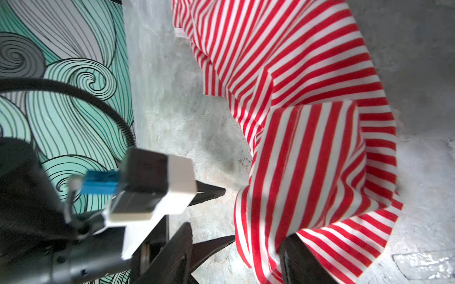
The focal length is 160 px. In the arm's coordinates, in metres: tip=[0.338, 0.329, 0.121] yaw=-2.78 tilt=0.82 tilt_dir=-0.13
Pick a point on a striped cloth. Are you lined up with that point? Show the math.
Striped cloth: at (282, 55)
Going straight down, the gripper lands at: (302, 179)
Error right in the picture: about -0.004 m
Error up in the picture: about 0.111 m
Picture right, in the arm's axes = (cos(yaw), sin(yaw)) = (cos(-2.78), sin(-2.78)) = (-0.935, -0.354)
Picture up, in the arm's axes = (-sin(yaw), cos(yaw)) = (0.354, -0.935)
Move = error right * picture right + error up * picture up = -0.004 * (-0.935, -0.354) + 0.111 * (0.354, -0.935) = (0.043, -0.102) m
New position = tip + move = (0.338, 0.329) + (0.043, -0.102) = (0.381, 0.227) m
Distance to move = sqrt(0.043^2 + (-0.102)^2) = 0.111 m
Lined up (within 0.02 m)? 0.111 >= 0.02, so no
